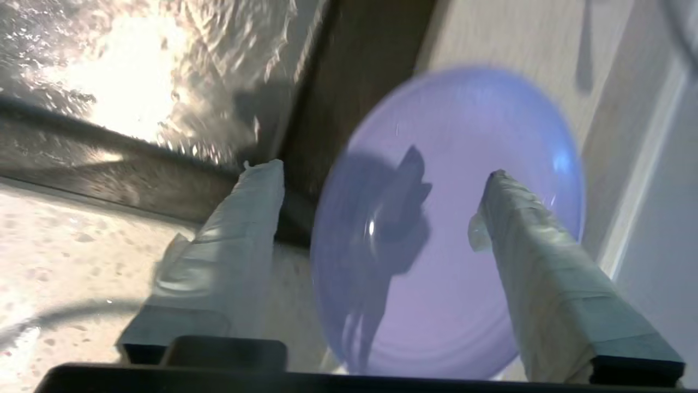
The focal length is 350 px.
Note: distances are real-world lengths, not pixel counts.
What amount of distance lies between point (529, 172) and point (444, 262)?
0.084m

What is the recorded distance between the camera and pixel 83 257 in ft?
0.512

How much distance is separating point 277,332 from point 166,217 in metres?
0.086

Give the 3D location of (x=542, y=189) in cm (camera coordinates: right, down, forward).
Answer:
(12.8, -0.6, 23.6)

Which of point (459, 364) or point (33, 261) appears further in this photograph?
point (459, 364)

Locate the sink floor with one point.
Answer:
(136, 65)

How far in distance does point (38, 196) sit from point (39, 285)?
38 mm

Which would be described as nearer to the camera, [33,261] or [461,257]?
[33,261]

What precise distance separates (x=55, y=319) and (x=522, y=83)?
274 mm

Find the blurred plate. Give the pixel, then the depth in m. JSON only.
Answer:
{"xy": [452, 262], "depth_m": 0.228}

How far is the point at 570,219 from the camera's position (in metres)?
0.236

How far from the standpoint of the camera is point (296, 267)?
199 mm

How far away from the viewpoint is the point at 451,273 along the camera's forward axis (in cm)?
22.8

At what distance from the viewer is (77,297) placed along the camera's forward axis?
0.156 meters

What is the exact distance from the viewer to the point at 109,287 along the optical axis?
0.528ft

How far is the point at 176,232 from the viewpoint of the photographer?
0.171 metres

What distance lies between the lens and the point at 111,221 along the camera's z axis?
6.31 inches

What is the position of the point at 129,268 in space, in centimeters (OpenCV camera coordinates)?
(-10.4, 3.3, 16.3)
